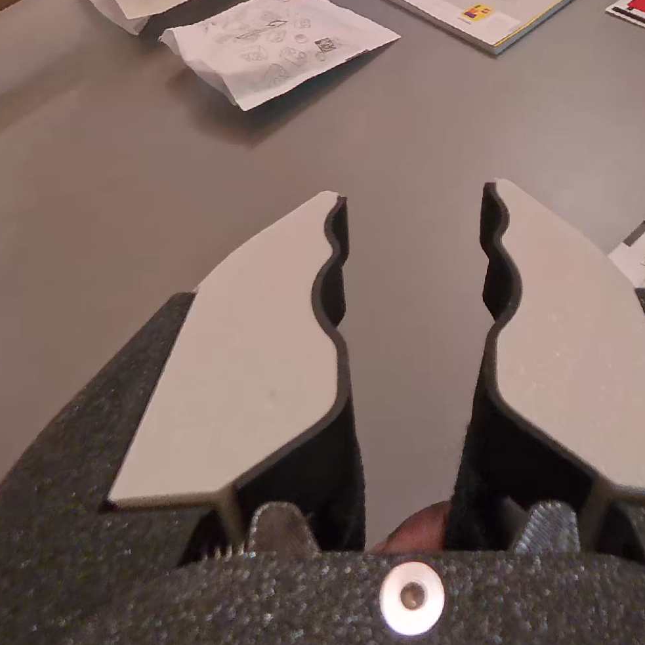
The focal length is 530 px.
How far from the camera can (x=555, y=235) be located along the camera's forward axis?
9.8cm

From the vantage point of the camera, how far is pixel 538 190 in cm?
24.3

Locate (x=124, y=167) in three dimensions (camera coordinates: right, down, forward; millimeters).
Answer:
(-128, -109, 374)

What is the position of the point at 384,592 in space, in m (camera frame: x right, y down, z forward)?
(0.007, 0.025, 0.056)

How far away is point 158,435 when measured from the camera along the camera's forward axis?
0.256 ft

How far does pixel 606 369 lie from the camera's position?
73mm

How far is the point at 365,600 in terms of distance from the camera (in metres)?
0.06

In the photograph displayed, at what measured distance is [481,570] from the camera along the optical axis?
0.05 m

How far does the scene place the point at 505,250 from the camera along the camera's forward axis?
95mm

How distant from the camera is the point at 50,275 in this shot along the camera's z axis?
0.34 meters

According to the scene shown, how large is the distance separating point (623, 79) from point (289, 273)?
263 millimetres

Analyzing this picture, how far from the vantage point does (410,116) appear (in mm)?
299

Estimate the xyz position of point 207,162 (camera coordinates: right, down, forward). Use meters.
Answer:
(-0.070, -0.106, 0.346)

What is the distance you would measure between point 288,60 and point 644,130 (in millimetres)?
223
